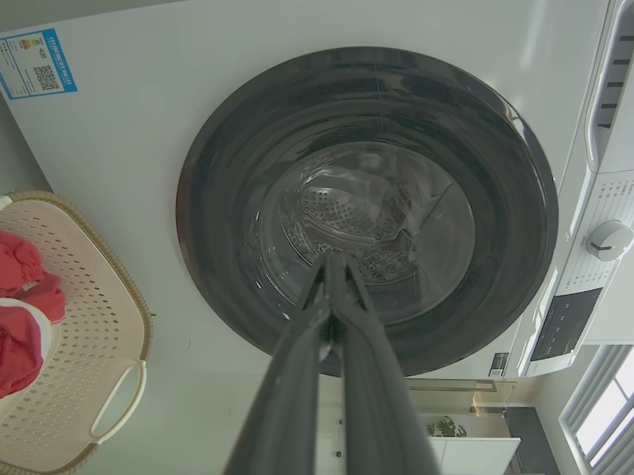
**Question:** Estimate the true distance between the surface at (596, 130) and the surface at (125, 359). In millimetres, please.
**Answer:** Roughly 705 mm in a straight line.

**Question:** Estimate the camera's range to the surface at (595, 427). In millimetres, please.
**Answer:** Approximately 2076 mm.

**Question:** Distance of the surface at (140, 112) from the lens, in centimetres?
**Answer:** Its depth is about 40.6 cm.

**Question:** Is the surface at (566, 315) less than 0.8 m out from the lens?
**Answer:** Yes.

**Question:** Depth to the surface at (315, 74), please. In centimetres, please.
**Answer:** I'd estimate 34.0 cm.

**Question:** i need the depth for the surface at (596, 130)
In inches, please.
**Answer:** Estimated at 14.2 in.

